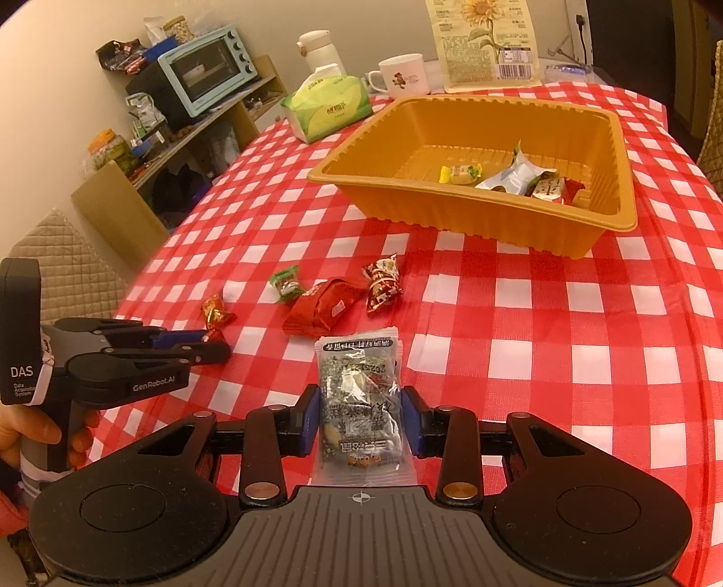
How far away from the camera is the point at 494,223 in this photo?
0.799 ft

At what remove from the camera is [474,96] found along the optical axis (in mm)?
322

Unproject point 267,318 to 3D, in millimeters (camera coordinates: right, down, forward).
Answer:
(-84, 5, 296)

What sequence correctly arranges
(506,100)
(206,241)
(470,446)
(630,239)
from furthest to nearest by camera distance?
(206,241) > (506,100) > (630,239) > (470,446)

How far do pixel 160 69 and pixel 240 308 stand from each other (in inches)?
43.87

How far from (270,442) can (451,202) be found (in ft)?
0.736

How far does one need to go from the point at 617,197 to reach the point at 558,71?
0.482 m

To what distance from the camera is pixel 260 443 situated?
0.075m

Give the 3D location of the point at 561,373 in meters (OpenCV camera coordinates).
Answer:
(0.125, 0.038, 0.183)

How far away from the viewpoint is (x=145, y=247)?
930 millimetres

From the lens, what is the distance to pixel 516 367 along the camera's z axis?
0.197 m

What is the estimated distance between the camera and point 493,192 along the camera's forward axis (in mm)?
206

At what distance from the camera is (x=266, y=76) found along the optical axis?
118.2 centimetres

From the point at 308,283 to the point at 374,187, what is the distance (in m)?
0.104

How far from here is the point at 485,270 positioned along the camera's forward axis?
0.819ft

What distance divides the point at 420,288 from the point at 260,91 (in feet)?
4.582

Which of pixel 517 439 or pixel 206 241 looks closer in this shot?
pixel 517 439

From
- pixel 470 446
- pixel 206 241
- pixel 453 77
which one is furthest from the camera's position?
pixel 453 77

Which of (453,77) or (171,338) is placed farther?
(453,77)

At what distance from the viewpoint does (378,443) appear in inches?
4.87

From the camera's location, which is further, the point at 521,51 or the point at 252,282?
the point at 521,51

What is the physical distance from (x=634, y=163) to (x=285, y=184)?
0.462 m

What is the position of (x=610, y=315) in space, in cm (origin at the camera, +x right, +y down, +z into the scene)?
(17.5, 0.2, 19.2)
